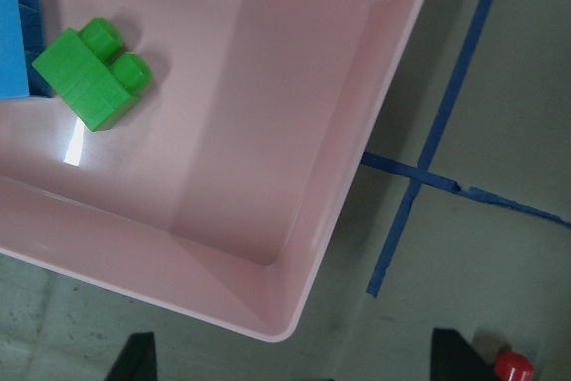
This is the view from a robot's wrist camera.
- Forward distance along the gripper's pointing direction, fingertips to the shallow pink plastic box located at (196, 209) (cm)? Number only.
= 20.7
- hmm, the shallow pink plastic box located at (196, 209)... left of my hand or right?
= left
